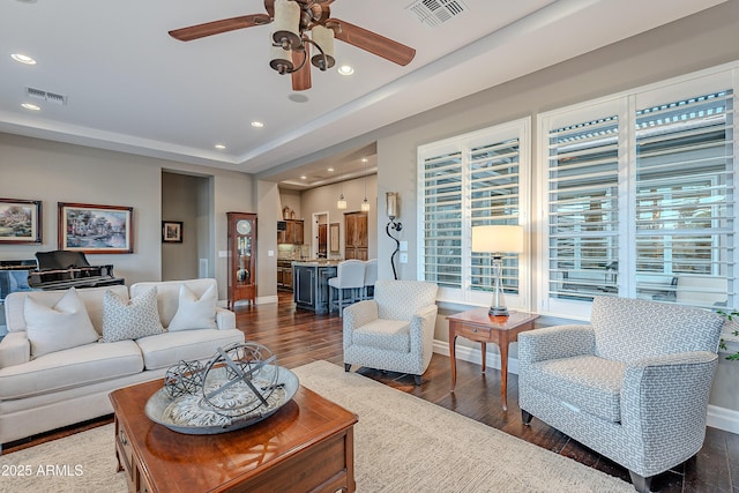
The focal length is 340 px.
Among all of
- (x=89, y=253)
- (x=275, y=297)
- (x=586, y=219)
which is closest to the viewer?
(x=586, y=219)

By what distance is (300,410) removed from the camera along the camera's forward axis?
163 cm

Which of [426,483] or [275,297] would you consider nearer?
[426,483]

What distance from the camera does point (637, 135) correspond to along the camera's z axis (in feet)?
8.59

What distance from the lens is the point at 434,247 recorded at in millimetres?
4043

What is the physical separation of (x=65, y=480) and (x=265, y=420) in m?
1.30

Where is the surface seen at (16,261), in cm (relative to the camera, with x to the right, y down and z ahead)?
(-492, 21, 479)

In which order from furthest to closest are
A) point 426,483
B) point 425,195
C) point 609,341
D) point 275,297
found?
point 275,297, point 425,195, point 609,341, point 426,483

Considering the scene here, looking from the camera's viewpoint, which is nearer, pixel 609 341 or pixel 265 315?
pixel 609 341

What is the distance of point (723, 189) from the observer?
2293 mm

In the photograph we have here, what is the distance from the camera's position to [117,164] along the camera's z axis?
5.85 m

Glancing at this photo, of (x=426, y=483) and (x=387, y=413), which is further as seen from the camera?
(x=387, y=413)

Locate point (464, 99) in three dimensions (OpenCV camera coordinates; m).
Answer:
(1.04, -1.59, 3.74)

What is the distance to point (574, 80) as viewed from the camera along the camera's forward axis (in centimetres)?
297

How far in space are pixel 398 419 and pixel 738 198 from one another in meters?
2.68

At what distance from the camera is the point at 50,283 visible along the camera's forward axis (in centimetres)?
399

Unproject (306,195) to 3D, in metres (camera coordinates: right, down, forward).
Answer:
(-1.98, -1.60, 10.82)

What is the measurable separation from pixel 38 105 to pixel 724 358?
23.4ft

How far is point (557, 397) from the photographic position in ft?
6.98

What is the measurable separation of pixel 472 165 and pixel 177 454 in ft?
11.3

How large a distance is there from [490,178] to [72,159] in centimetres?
628

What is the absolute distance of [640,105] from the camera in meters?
2.62

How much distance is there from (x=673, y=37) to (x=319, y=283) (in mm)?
5574
